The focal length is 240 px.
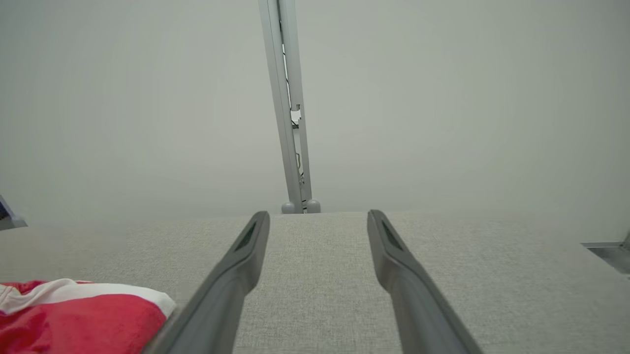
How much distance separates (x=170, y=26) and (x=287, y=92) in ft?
0.965

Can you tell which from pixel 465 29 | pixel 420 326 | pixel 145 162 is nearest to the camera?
pixel 420 326

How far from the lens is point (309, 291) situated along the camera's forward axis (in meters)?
0.240

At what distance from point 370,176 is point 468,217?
12.42 inches

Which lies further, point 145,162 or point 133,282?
point 145,162

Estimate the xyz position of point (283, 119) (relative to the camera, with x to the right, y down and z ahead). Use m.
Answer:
(-0.076, -0.191, 0.602)

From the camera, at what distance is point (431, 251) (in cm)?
28.5

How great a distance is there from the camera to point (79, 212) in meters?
0.773

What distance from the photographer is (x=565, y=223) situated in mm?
652

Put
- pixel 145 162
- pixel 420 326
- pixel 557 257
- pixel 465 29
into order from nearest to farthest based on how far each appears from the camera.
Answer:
pixel 420 326 → pixel 557 257 → pixel 465 29 → pixel 145 162

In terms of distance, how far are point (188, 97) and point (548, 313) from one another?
2.404 feet

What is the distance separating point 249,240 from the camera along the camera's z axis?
0.295 ft

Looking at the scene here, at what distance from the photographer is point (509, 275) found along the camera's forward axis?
24.5 cm

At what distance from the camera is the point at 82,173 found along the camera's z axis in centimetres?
71.0

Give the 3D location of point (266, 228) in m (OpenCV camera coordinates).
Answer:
(-0.020, 0.013, 0.101)

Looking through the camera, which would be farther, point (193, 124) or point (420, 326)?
point (193, 124)

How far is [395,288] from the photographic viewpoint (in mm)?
77

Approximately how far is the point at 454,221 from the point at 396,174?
0.310m

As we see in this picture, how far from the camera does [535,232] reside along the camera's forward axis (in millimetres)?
309

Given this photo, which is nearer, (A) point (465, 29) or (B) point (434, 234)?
(B) point (434, 234)

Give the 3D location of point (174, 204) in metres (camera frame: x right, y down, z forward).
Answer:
(-0.419, 0.025, 0.731)

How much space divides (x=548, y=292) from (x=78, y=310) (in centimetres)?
40.5

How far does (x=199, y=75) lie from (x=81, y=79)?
320mm
